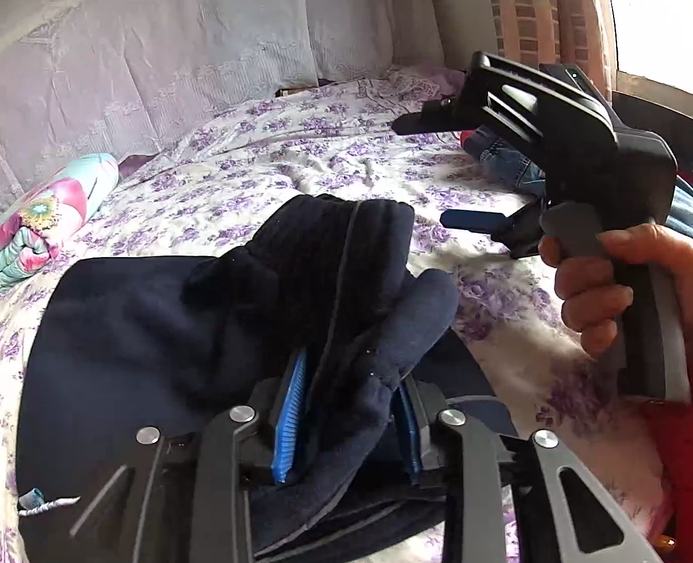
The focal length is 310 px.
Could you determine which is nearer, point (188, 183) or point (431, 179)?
point (431, 179)

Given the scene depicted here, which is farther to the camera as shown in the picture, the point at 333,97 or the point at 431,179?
the point at 333,97

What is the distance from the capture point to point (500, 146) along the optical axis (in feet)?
1.064

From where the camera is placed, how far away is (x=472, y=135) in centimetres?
35.6

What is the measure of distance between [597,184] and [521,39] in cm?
65.4

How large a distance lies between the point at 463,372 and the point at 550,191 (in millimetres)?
108

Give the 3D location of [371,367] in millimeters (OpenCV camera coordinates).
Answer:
(8, 26, 92)

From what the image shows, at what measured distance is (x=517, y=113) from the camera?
0.404 feet

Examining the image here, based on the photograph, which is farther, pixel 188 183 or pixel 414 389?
pixel 188 183

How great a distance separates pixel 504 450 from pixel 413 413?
0.092 ft

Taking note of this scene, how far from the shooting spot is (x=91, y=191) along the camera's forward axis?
1.557ft

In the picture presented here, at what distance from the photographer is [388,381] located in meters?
0.091

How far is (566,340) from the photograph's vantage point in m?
0.154

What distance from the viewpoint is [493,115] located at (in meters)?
0.129

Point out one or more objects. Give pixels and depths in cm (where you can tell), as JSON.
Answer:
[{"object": "flowered bedspread", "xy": [298, 150], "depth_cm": 56.0}, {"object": "dark navy pants", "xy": [156, 349], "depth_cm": 13.3}, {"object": "folded floral blanket", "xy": [28, 232]}, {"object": "pale lace-covered headboard", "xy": [145, 49]}]

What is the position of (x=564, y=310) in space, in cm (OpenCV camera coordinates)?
(11.2, 1.5, 13.1)

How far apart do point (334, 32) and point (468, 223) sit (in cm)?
74.1

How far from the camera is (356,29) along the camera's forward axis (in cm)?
64.8
